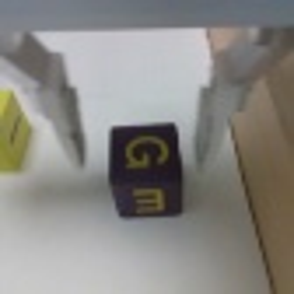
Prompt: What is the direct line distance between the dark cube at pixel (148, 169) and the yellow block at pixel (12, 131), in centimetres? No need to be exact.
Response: 9 cm.

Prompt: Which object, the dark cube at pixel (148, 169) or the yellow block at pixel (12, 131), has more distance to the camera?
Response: The yellow block.

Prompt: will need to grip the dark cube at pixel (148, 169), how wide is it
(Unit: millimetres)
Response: 34 mm.

